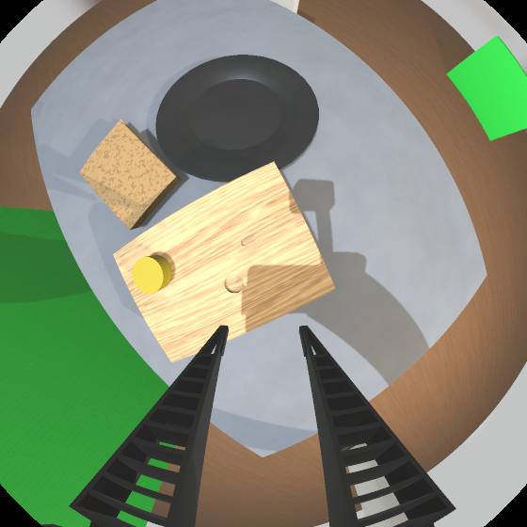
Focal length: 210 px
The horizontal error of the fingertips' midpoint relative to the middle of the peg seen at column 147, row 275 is 9.9 centimeters.
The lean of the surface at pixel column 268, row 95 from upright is 90°.
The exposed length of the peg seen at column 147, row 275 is 1.9 centimeters.
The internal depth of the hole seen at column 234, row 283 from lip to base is 0.4 centimeters.
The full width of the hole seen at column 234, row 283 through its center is 1.7 centimeters.
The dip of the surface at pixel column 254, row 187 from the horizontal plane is 0°.
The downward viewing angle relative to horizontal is 84°.
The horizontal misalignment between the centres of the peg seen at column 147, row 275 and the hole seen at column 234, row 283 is 7.3 centimeters.
